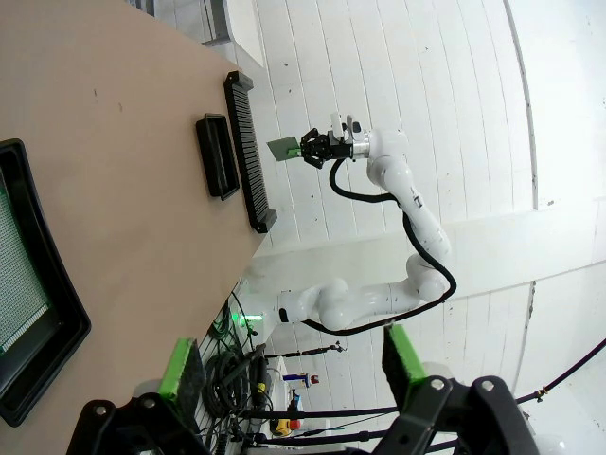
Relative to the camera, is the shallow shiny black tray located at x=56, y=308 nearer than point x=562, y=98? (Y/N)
Y.
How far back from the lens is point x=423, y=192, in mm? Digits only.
2021
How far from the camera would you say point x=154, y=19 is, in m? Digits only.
0.499
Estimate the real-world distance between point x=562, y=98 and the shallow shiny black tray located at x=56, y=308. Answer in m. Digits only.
2.687
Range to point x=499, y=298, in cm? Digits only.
217.3
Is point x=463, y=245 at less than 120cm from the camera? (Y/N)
N.
